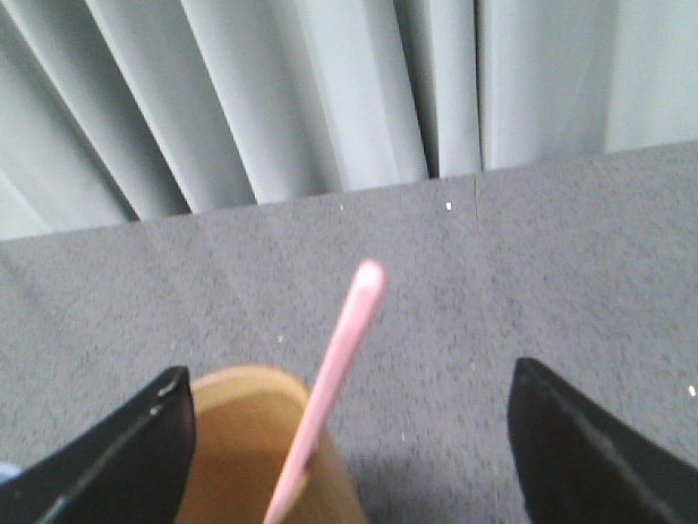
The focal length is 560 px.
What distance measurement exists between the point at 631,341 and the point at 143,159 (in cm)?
50.9

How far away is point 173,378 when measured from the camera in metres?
0.102

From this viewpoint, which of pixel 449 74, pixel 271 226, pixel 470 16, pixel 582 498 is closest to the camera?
pixel 582 498

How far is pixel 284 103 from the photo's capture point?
549mm

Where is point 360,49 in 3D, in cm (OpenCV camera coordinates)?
(1.0, -18.3, 47.9)

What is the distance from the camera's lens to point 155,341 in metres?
0.470

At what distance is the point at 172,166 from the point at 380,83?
0.247m

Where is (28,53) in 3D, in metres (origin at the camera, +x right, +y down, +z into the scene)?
(-0.310, -0.202, 0.542)

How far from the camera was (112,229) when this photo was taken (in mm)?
642

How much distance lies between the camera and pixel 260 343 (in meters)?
0.436

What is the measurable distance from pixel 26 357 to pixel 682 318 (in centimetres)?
51.7

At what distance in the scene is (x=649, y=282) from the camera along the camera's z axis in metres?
0.384

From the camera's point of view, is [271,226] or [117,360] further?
[271,226]

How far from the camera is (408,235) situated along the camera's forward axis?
49.4 centimetres

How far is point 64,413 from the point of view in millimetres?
431

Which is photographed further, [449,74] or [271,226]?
[271,226]

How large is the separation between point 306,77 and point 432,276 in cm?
23.1

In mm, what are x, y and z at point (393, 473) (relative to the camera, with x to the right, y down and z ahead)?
(26, 121, 323)

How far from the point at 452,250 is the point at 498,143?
0.424ft

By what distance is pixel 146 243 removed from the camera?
1.962 ft

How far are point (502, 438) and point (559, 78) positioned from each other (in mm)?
327

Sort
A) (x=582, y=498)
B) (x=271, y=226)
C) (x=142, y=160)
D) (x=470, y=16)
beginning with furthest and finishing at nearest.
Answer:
(x=142, y=160) > (x=271, y=226) > (x=470, y=16) > (x=582, y=498)
